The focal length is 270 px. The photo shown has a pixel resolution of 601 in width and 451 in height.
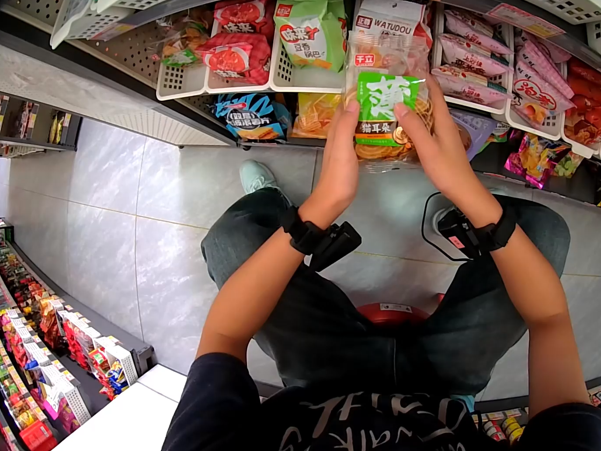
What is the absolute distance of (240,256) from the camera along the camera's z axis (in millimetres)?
364

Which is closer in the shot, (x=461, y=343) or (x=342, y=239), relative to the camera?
(x=342, y=239)

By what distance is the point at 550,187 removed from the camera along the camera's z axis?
0.555 m

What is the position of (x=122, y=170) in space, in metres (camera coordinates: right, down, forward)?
(-0.899, -0.265, 1.099)

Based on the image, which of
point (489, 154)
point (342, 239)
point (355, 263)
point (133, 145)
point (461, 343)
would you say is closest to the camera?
point (342, 239)

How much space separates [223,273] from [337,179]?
0.213 metres

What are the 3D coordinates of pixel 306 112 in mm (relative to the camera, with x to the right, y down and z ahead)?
(6, -285, 641)

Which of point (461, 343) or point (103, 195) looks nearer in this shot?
point (461, 343)

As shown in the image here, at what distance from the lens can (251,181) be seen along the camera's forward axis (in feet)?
2.750

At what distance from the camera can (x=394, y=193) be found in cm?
86.5

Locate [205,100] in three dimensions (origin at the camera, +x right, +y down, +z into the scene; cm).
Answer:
(-25.7, -31.4, 61.0)

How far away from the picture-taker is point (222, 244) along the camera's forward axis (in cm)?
36.4

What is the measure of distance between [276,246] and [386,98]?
0.196 meters

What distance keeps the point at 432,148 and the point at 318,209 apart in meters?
0.132

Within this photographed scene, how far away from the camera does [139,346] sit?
1.076m

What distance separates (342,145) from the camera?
0.246 meters

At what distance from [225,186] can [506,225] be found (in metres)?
0.887

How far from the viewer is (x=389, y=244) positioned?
85.3 cm

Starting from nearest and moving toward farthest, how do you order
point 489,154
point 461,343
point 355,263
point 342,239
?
1. point 342,239
2. point 461,343
3. point 489,154
4. point 355,263

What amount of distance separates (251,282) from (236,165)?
719 millimetres

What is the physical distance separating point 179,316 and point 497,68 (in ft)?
4.298

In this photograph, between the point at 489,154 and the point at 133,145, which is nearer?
the point at 489,154

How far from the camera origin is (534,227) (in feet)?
0.906
